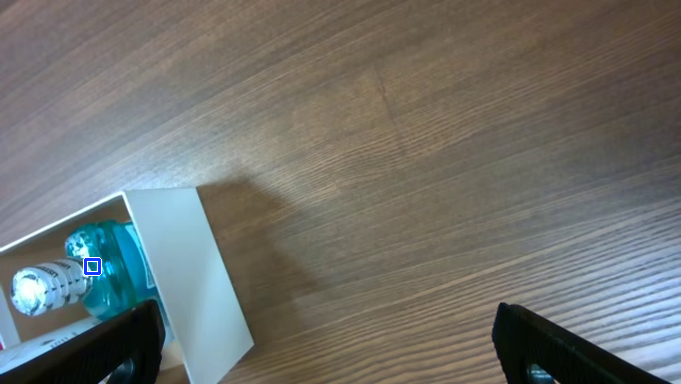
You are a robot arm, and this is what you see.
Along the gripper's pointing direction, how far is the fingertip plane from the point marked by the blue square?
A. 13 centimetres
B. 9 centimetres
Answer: A. 13 centimetres
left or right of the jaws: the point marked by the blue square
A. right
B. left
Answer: B. left
